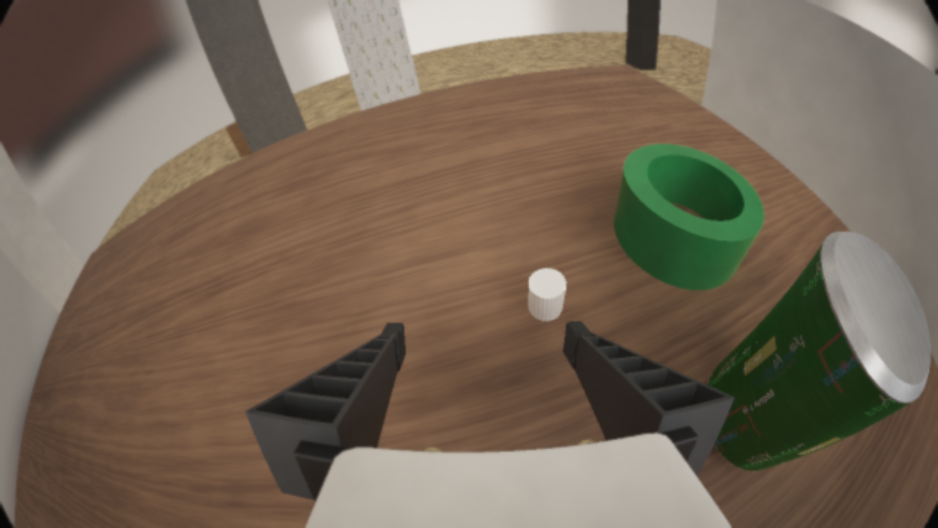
How far are the fingers' ends from the can?
Answer:
My estimate: 13.7 cm.
Would the cap remain out ahead of the end effector after it moves 1 cm forward? Yes or no?
Answer:
Yes
distance from fingertips to the roll of tape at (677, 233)?
Answer:
Around 12.5 cm to the roll of tape.
Tell me how far the end effector's fingertips are from the surface at (723, 258).
Answer:
The gap is 15.3 cm.
If the hand keeps moving straight where it points, how far until the fingertips are level with the surface at (607, 311)?
Answer:
Something like 3.2 cm.
The cap — how much sideways and how much up or down to line up?
Answer:
3.5 cm to the right and 1.5 cm up.
